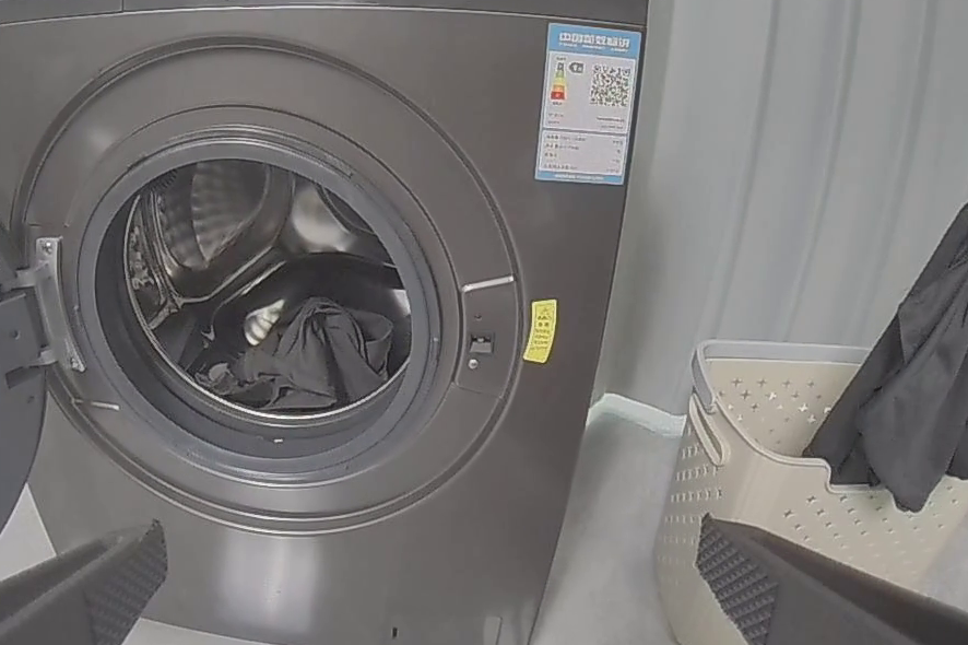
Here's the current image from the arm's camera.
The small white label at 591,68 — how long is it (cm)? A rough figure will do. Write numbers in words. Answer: eleven centimetres
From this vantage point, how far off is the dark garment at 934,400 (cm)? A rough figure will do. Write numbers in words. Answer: thirty-six centimetres
